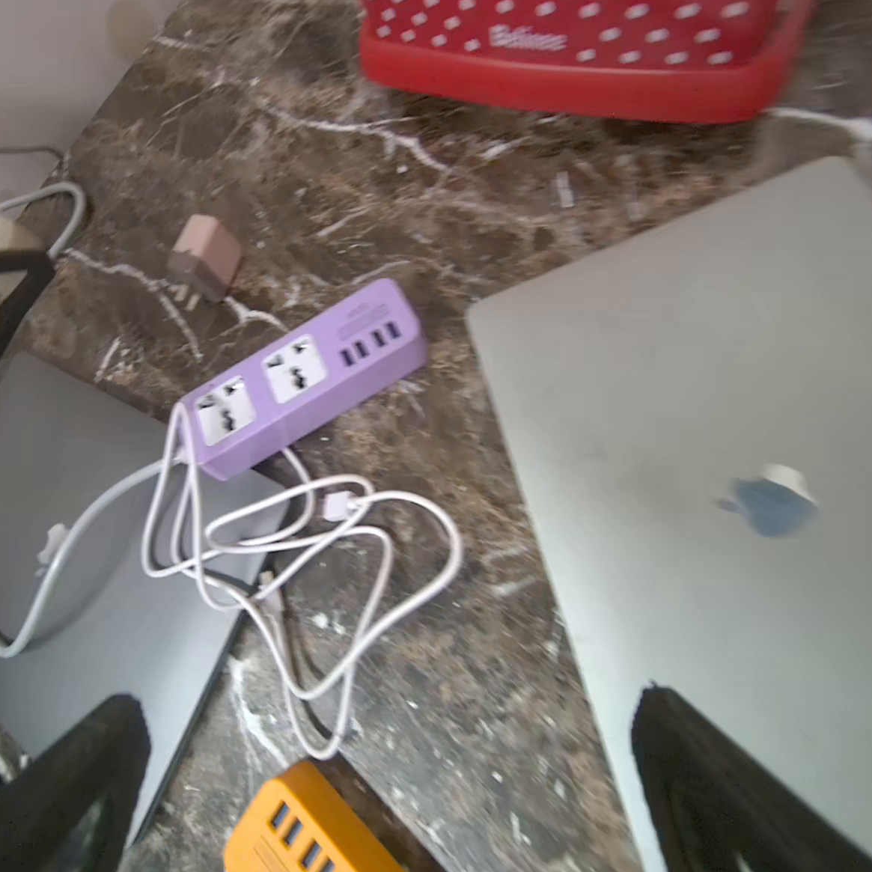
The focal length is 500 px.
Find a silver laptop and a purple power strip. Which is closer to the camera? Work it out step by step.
Silver laptop: at (823, 527), depth ≈ 22.5 cm
Purple power strip: at (359, 346), depth ≈ 30.4 cm
Compare the depths: 22.5 < 30.4
Closer: silver laptop
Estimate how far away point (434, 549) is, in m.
0.289
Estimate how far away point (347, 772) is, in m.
0.271
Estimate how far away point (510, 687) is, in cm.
25.8
